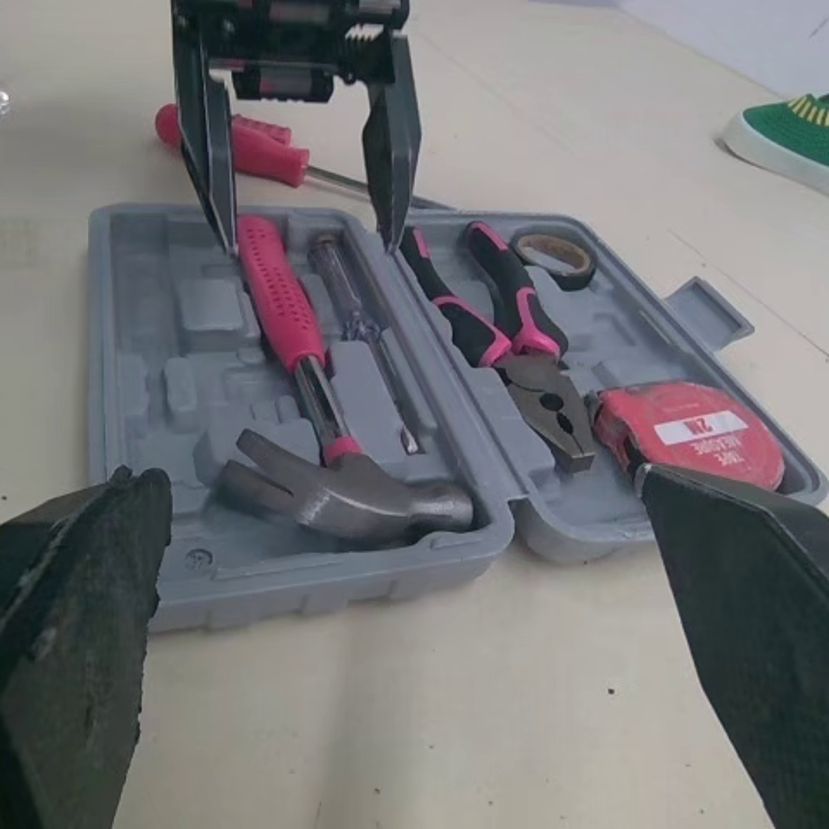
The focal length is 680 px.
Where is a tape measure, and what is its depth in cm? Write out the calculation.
Location: (679, 423)
Endpoints: (595, 422), (776, 440)
Size in the image = √((776 - 595)² + (440 - 422)²) = 182 px
Actual size ≈ 6.4 cm
Distance = focal length × actual size / size in the image = 680 × 6.4 / 182 = 23.9 cm
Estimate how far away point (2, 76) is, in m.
0.41
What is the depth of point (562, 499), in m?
0.23
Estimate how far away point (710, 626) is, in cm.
8.2
